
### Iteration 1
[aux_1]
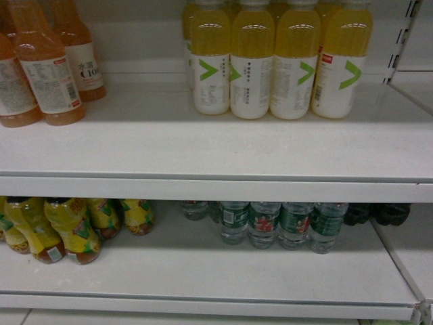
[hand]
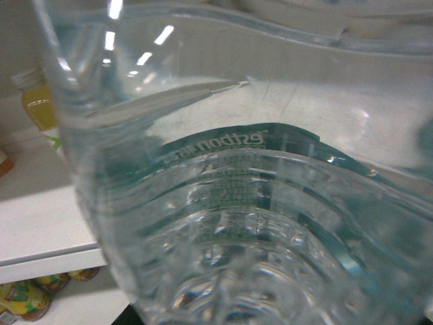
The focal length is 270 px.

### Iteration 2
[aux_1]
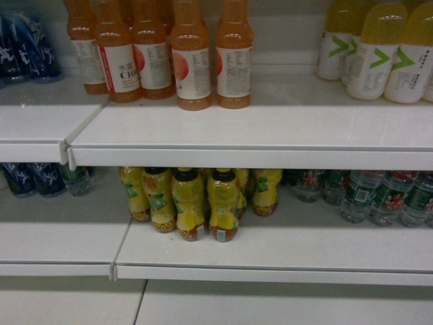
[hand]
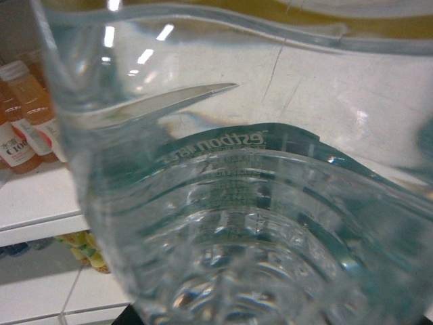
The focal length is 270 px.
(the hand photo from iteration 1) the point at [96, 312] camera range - 60.7 cm
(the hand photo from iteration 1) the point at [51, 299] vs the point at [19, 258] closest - the point at [19, 258]
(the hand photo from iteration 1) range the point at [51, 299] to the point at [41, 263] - 39.4 cm
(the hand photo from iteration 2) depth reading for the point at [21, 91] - 43.4 cm
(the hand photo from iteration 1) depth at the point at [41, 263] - 36.3 cm
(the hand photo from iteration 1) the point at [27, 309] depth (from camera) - 59.8 cm
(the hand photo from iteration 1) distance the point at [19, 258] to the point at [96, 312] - 30.9 cm
